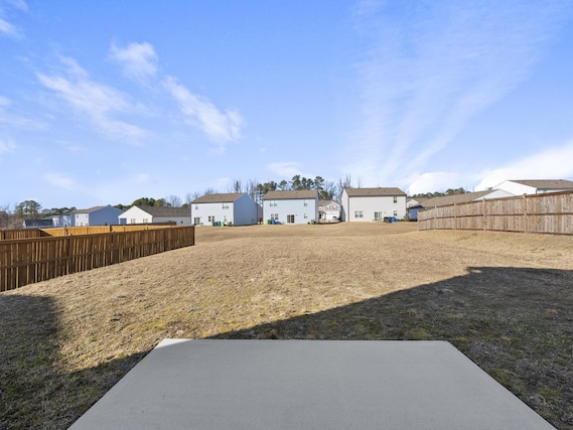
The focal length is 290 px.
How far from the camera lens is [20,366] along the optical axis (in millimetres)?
2830

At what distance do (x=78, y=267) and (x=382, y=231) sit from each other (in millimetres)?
24067

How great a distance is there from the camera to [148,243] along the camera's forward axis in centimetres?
1271

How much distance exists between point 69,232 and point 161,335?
18.2 meters

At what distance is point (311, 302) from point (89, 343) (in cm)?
306

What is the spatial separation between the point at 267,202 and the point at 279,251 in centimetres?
3911

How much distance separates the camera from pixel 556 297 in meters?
4.76

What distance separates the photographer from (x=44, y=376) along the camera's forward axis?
264cm

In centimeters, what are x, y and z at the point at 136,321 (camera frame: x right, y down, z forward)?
(-212, 151, 407)

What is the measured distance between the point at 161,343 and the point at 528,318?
15.4 feet

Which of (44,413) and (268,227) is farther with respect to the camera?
(268,227)

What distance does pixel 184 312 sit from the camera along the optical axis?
4.41 metres

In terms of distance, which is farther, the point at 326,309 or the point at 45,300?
the point at 45,300

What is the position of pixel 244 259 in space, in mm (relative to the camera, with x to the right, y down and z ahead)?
(-1387, 1453, 9453)

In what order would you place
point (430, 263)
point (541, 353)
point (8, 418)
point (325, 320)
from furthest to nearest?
point (430, 263)
point (325, 320)
point (541, 353)
point (8, 418)

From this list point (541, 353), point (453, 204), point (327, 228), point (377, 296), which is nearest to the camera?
point (541, 353)

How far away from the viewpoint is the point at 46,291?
602 cm

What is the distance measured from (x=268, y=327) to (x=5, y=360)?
275 cm

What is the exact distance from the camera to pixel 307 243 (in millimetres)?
14760

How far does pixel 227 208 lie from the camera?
4946 cm

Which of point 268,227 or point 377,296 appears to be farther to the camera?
point 268,227

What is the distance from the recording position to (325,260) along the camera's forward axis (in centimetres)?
899

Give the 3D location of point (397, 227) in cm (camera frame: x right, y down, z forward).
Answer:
(1235, 134, 3203)
